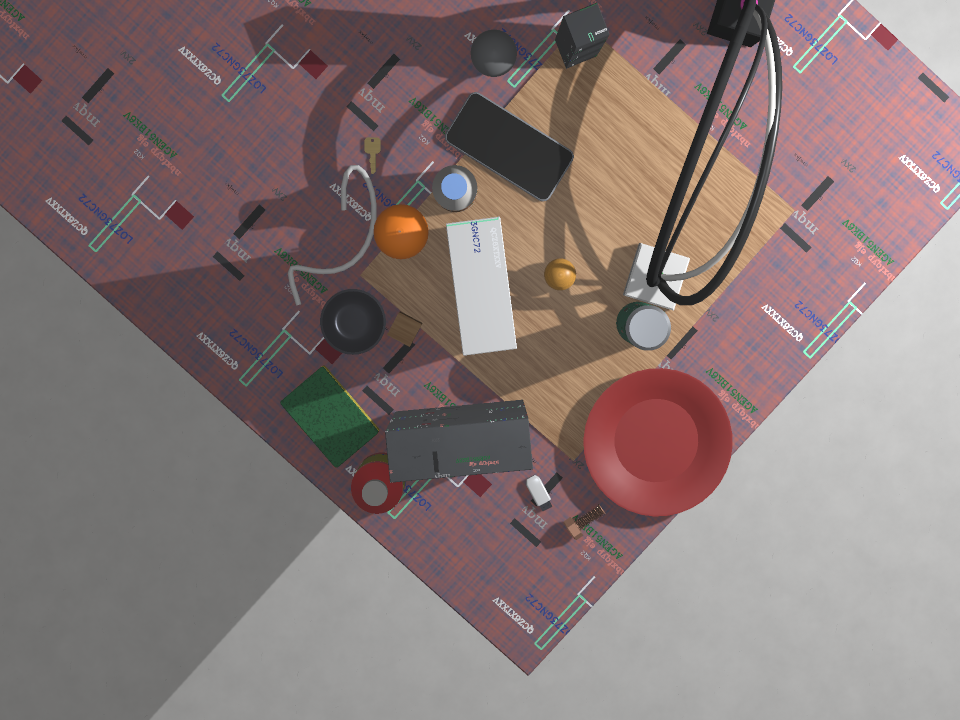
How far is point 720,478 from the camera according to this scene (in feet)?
6.359

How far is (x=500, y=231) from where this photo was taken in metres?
1.727

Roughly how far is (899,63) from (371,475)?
824mm

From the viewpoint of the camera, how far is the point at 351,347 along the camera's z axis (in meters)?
1.942

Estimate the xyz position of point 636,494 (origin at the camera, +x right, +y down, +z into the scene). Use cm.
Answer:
(19.6, 16.8, 195.0)

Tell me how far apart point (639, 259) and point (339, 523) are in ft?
3.731

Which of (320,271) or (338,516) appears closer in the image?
(320,271)

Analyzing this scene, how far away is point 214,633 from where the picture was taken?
9.456 ft

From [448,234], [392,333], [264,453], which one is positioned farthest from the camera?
[264,453]

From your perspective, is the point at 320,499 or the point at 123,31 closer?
the point at 123,31

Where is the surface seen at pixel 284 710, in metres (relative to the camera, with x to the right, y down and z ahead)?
(-0.363, 0.650, 2.893)

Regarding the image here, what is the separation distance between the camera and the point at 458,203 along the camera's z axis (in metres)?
1.834

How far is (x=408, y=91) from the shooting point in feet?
6.332

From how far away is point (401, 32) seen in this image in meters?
1.925

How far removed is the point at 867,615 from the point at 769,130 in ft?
4.572

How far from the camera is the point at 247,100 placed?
1.931 metres

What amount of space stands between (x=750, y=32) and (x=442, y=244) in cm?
45.0
